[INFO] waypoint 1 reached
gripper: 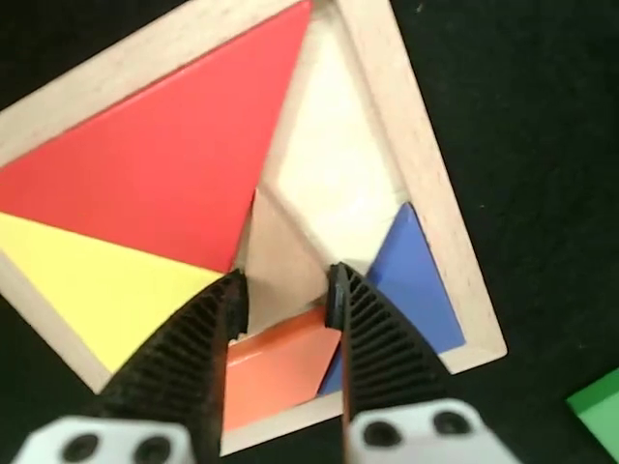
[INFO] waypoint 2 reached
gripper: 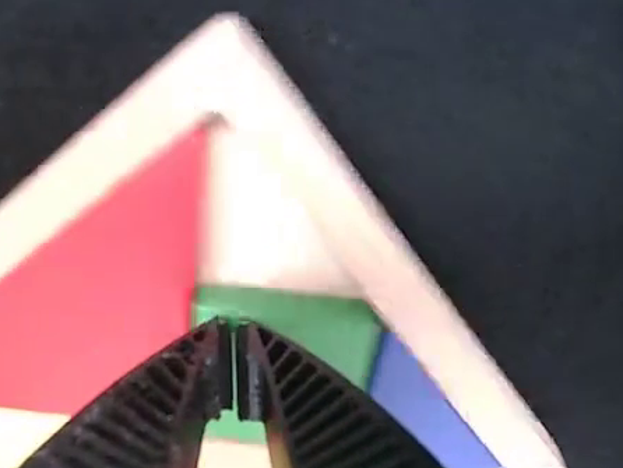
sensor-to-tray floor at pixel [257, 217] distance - 12.3 cm
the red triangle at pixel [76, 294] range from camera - 12.7 cm
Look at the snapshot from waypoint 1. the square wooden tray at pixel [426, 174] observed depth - 11.8 cm
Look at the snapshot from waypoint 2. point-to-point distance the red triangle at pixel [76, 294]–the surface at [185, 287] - 2.2 cm
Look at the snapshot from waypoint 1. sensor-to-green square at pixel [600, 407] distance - 14.9 cm
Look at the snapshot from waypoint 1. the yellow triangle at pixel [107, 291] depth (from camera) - 13.5 cm
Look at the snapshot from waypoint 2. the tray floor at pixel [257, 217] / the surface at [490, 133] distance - 4.5 cm
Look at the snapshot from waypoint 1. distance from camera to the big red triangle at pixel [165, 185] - 12.0 cm
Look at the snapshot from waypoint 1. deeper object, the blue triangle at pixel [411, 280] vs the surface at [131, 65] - The blue triangle at pixel [411, 280]
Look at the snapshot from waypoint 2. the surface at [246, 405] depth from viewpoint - 11.7 cm
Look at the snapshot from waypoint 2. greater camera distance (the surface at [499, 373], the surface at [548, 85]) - The surface at [499, 373]
